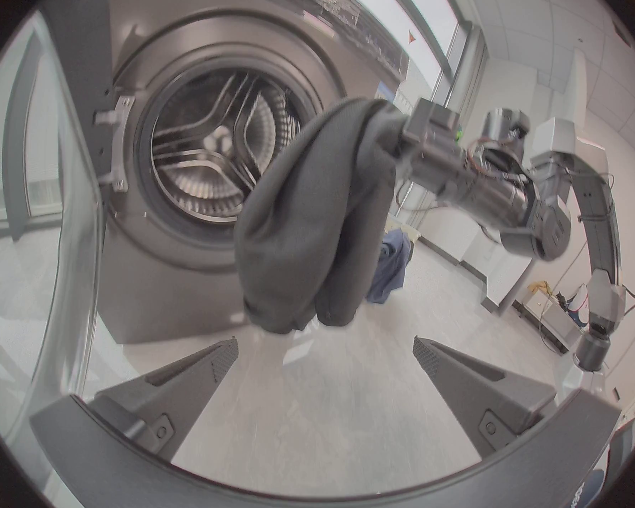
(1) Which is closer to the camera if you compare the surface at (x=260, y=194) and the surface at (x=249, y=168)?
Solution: surface at (x=260, y=194)
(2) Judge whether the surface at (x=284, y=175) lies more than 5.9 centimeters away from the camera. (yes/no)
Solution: Yes.
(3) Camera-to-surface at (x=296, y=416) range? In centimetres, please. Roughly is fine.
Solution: 36
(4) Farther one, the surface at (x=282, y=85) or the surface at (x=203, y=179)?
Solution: surface at (x=203, y=179)
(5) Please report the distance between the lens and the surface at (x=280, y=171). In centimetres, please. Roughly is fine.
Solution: 13
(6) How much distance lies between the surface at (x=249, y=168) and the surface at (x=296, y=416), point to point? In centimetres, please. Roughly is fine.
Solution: 72
